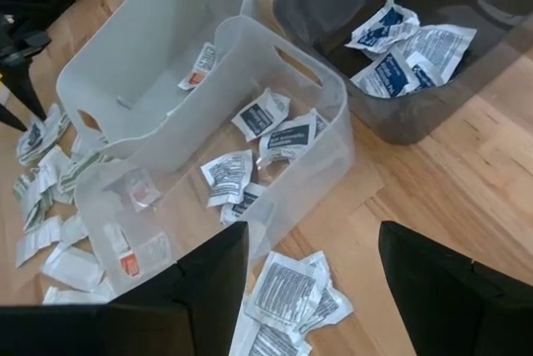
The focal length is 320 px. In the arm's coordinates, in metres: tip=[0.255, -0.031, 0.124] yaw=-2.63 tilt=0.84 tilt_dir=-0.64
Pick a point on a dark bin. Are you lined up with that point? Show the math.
Dark bin: pixel (401, 117)
Spot straight below the gripper: (384, 274)
Error right in the image: about 0.028 m
Error up in the image: about 0.089 m
Image right, in the arm's axes = (cos(yaw), sin(yaw)) = (cos(-2.63), sin(-2.63)) = (-0.872, -0.490)
Image up, in the arm's axes = (-sin(yaw), cos(yaw)) = (0.490, -0.872)
Move = error right * image right + error up * image up = 0.028 * (-0.872, -0.490) + 0.089 * (0.490, -0.872) = (0.019, -0.091) m
Target = tip + move = (0.255, -0.031) + (0.019, -0.091) = (0.274, -0.122) m
Length of the move = sqrt(0.019^2 + (-0.091)^2) = 0.093 m
Lined up (within 0.02 m)? 0.093 >= 0.02, so no
